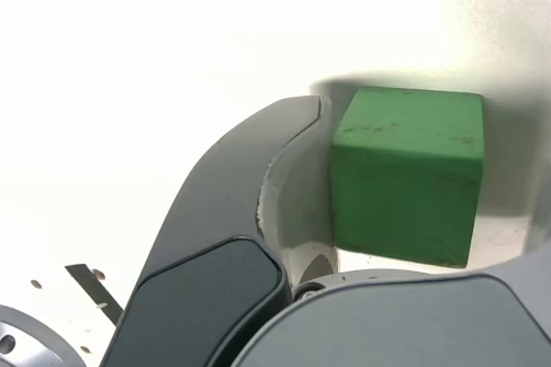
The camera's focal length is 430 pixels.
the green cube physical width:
4 cm
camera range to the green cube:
11 cm
